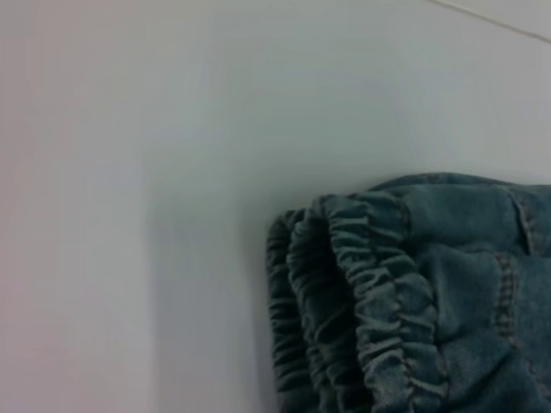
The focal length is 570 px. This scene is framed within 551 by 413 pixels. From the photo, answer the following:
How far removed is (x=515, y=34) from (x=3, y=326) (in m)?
0.37

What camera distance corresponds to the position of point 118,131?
0.23 metres

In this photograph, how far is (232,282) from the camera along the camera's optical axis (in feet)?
0.73

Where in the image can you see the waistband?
(371,299)

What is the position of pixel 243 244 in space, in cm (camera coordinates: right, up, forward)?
(-1.3, -1.6, 23.3)

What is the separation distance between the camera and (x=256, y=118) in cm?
26.4

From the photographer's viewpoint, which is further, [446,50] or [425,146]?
[446,50]

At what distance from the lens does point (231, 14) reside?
0.942 feet

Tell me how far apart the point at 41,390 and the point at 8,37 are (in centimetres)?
13.7

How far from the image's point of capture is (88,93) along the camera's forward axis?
230 mm

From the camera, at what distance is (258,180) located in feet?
0.82

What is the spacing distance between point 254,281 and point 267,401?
4.5 centimetres

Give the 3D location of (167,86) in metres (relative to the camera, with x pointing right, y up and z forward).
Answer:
(-0.047, 0.052, 0.249)

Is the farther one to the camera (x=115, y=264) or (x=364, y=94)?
(x=364, y=94)

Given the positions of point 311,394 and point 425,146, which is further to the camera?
point 425,146

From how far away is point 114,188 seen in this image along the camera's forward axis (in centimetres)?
21.8

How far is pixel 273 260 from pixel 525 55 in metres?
0.27

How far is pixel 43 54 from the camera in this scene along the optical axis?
0.23 meters
